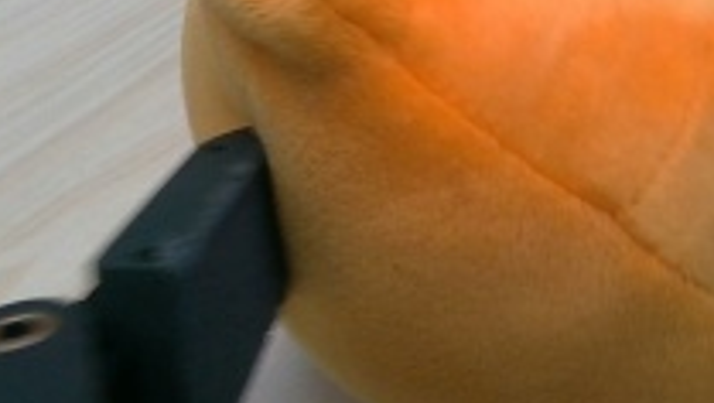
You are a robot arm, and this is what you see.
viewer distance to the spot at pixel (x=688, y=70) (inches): 3
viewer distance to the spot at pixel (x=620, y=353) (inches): 3
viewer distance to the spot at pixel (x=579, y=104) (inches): 3
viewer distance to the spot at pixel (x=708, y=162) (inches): 3
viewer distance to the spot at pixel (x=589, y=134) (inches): 3
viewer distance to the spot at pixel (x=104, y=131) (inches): 9
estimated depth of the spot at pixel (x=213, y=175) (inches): 3
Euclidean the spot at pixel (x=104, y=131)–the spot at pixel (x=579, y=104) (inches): 7
